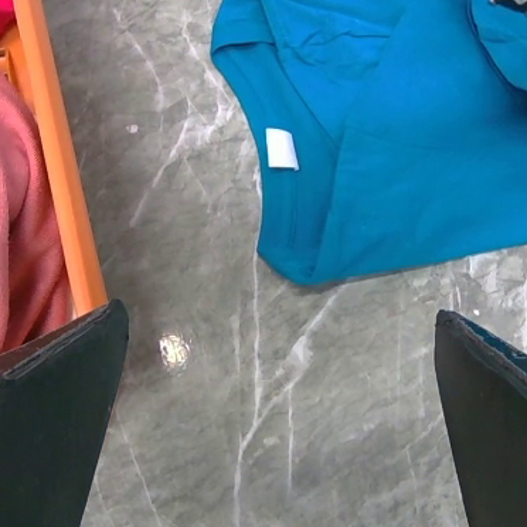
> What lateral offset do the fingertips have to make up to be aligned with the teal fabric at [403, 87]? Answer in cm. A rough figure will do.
right: 7cm
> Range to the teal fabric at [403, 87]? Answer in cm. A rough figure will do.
~39cm
